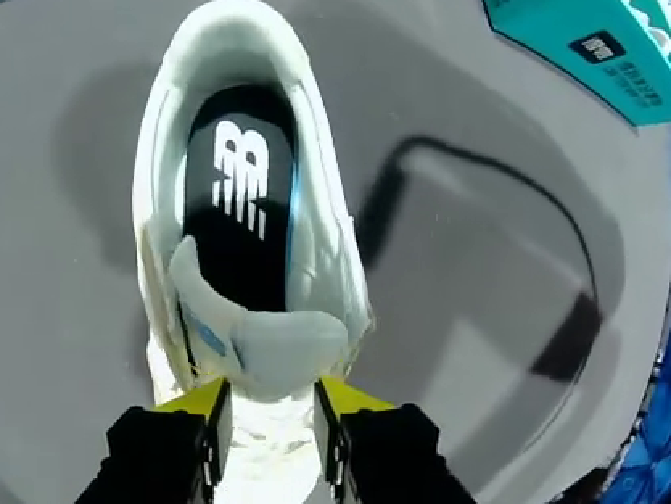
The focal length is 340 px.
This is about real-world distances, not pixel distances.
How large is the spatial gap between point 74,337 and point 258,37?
21.4 centimetres

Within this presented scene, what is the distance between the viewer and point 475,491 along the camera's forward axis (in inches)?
11.75

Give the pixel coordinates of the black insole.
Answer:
[242, 182]

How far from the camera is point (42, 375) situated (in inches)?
6.59

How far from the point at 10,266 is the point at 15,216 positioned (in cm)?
3.6

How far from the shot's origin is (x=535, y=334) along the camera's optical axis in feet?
0.963

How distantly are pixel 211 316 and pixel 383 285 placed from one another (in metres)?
0.152

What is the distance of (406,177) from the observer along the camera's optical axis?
237 millimetres

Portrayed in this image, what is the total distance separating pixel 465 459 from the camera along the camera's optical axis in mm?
284

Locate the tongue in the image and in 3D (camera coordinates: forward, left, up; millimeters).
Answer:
(263, 350), at (105, 23, -32)

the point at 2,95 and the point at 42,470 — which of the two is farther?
the point at 42,470

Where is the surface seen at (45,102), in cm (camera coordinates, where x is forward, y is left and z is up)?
(15.6, 19.5, 10.9)

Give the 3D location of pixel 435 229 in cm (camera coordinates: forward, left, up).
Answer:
(24.7, -7.5, 1.7)

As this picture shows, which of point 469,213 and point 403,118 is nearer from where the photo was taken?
point 403,118

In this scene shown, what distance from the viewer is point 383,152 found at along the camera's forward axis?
23.1 centimetres

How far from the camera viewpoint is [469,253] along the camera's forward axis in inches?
10.17

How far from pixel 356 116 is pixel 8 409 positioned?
1.175 ft

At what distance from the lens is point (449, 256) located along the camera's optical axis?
253 mm

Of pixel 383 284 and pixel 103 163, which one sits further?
pixel 383 284
